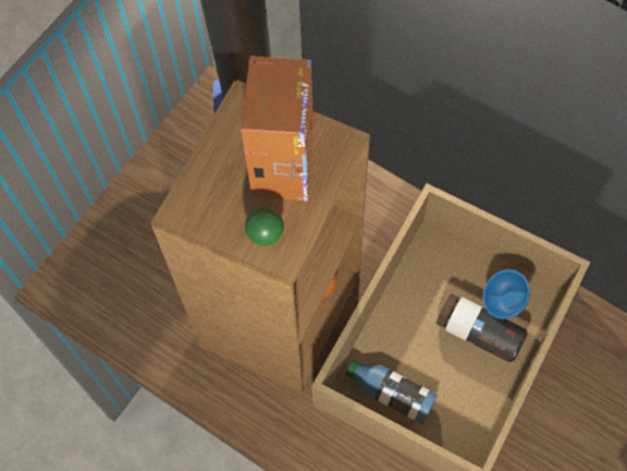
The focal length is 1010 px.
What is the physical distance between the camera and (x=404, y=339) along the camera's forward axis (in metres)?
1.720

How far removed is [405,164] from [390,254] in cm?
91.0

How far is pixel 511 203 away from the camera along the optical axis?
2370mm

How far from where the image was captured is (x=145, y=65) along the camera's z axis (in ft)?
5.676

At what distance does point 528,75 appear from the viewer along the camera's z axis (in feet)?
6.314

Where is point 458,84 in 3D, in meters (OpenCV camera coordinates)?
(0.301, -0.312, 2.096)

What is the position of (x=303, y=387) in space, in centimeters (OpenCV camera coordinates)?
(-1.7, 25.1, 167.1)

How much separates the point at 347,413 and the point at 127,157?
63.0cm

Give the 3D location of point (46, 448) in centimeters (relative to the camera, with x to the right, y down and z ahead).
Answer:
(-67.3, 53.7, 257.0)

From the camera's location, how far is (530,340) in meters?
1.715

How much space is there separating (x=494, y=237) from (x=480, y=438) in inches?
13.40

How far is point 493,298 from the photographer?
5.577 ft

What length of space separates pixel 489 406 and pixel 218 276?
0.589 meters

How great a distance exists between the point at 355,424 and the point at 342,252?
311mm

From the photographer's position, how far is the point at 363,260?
1.783 metres

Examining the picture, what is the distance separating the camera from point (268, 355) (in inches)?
61.90

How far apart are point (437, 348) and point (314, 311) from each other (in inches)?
12.76

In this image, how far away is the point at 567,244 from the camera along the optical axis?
2365 mm
